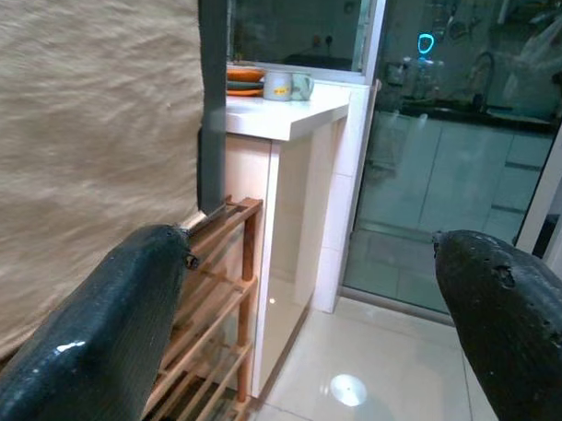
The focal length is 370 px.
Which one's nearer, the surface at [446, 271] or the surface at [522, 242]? The nearer one is the surface at [446, 271].
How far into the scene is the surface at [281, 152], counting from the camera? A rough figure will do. Close to 72 centimeters.
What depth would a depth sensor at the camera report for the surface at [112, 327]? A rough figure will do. That's 6 centimeters.
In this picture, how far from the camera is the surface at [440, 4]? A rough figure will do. Its depth is about 100 centimeters.
